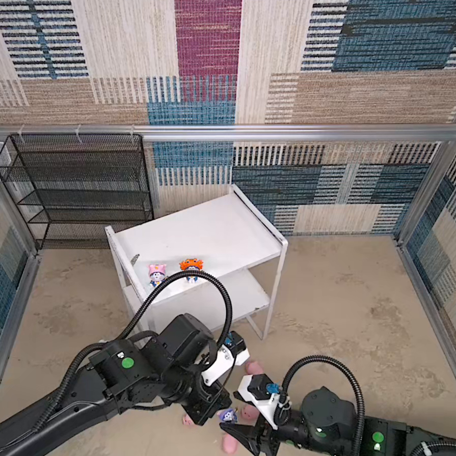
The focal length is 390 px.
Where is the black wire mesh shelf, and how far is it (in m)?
(69, 189), 1.120 m
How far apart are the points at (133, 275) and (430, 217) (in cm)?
92.2
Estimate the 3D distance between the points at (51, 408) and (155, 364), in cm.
14.5
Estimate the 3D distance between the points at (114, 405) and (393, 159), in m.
0.99
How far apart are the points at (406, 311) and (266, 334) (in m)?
0.41
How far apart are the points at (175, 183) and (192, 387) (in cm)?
69.1
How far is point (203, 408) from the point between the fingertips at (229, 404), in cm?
10.5
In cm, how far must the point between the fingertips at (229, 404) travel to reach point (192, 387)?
13.3
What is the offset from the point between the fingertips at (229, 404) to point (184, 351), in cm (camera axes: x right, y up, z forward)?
-7.3, 12.3, -14.6
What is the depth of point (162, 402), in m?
0.60
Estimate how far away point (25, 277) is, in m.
1.21
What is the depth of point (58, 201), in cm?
115.3
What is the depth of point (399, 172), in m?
1.10
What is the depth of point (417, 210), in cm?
117.9
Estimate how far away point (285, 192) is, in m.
1.15
